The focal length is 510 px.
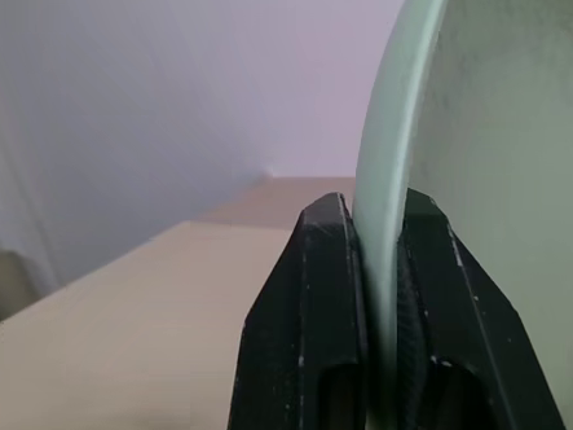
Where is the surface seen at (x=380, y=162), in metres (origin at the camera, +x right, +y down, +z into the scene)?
(0.014, -0.008, 0.073)

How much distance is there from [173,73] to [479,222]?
81.5 centimetres

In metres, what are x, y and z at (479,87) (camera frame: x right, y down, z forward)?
(0.049, -0.033, 0.127)

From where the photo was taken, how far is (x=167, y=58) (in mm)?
866

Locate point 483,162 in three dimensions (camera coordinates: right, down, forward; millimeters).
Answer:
(52, -14, 131)

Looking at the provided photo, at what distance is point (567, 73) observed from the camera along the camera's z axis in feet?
0.52

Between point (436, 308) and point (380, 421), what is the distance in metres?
0.02

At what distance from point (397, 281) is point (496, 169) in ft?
0.27

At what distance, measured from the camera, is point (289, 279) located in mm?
68

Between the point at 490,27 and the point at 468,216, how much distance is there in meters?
0.05

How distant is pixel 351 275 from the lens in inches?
2.59

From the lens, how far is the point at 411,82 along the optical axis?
7.0cm

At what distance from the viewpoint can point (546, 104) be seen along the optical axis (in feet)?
0.50

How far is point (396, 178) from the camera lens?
2.76 inches

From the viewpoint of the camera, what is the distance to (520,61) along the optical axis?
0.455 ft

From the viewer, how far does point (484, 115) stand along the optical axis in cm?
13.0

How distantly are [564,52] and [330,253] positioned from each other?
13.1 cm

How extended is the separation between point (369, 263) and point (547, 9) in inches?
4.52
